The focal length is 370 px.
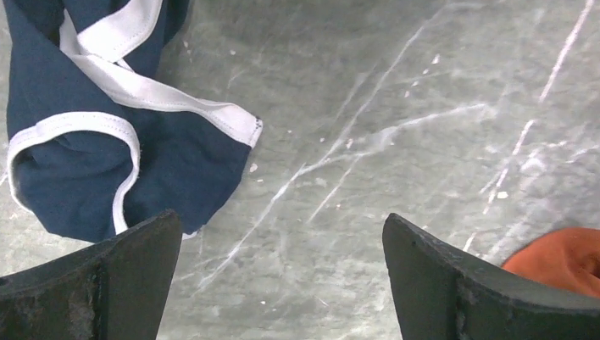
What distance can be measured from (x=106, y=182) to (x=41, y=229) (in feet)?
0.218

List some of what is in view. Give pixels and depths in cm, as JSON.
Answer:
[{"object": "navy cloth", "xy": [97, 113], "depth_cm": 15.2}]

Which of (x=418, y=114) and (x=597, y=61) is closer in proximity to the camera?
(x=418, y=114)

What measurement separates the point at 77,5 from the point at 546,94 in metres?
0.313

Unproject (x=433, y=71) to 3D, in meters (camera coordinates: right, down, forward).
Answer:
(0.092, -0.068, 0.254)

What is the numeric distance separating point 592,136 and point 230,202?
30.4 centimetres

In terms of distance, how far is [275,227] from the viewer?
253 millimetres

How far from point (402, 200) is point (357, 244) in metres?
0.048

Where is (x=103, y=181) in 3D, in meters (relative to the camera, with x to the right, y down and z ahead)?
(-0.101, 0.006, 0.186)

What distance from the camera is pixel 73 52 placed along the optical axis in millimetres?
157

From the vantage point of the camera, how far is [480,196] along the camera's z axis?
293 mm

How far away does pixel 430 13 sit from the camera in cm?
24.2

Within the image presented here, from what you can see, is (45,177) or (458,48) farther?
(458,48)

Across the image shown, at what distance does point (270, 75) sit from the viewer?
22.5 cm

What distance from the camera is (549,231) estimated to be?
324 mm

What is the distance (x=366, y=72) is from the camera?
0.241 metres

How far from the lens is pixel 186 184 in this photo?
19.8 cm

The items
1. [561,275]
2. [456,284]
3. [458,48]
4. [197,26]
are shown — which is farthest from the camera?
[561,275]
